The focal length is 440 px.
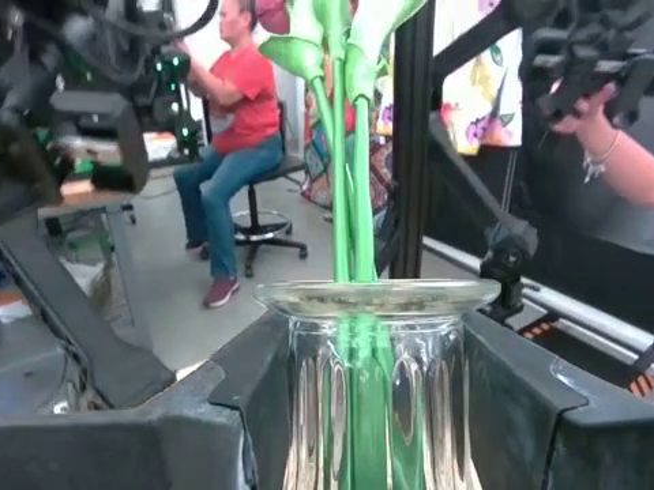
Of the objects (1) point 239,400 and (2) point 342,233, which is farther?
(2) point 342,233

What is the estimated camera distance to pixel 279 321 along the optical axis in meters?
0.09

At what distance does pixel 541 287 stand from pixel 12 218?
105.62 inches

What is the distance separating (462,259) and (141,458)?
2.99 metres

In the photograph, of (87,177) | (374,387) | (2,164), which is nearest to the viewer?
(374,387)

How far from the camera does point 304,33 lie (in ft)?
0.43

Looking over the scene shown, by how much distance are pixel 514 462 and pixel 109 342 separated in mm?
468

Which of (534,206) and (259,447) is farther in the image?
(534,206)

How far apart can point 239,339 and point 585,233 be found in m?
2.43

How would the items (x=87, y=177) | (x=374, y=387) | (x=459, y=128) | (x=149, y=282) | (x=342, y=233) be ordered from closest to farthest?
(x=374, y=387)
(x=342, y=233)
(x=87, y=177)
(x=459, y=128)
(x=149, y=282)

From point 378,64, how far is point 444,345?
8.0 centimetres

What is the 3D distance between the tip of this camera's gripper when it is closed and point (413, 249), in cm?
46.8

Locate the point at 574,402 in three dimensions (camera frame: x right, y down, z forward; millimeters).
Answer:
(34, 22, 60)

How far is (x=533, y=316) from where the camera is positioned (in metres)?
2.31

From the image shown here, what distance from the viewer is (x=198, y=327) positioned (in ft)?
7.57

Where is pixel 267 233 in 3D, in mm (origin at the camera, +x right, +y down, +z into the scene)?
(-421, -82, 3152)

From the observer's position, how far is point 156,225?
3.54m

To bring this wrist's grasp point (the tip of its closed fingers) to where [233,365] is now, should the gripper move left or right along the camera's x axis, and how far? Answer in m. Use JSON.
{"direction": "left", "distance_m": 0.027}

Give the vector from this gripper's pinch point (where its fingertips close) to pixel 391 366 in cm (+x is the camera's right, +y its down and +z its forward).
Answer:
(0.1, 0.3, -2.5)

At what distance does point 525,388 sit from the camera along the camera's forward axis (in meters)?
0.07

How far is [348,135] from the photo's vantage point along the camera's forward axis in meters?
0.12

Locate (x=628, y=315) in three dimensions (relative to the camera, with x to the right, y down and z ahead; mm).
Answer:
(1476, 343, 2121)

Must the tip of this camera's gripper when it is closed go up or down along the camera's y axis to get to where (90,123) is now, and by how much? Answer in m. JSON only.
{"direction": "up", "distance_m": 0.082}

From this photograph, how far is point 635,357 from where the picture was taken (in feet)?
6.64

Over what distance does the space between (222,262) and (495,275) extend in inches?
78.12

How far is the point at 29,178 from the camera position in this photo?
228mm

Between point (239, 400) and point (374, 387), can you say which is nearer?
point (239, 400)
